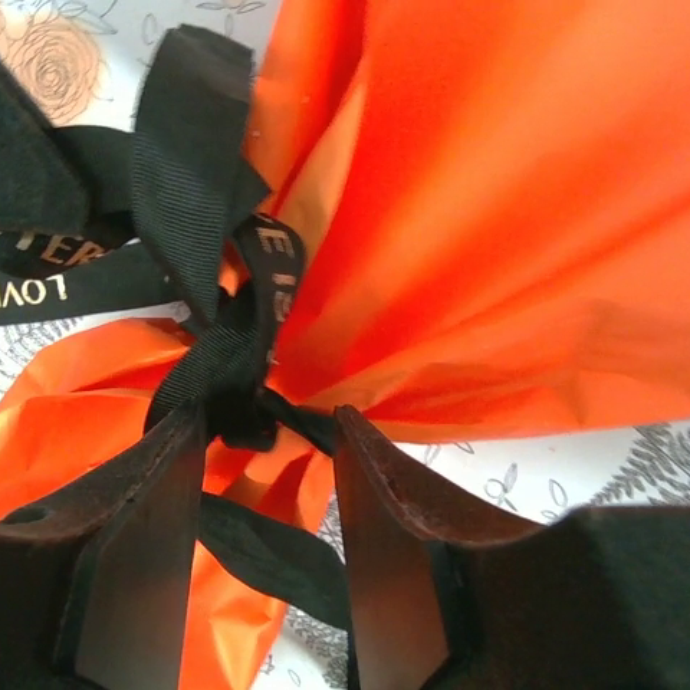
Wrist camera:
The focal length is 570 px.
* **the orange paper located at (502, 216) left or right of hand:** right
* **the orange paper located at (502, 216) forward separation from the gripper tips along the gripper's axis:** 6.6 centimetres
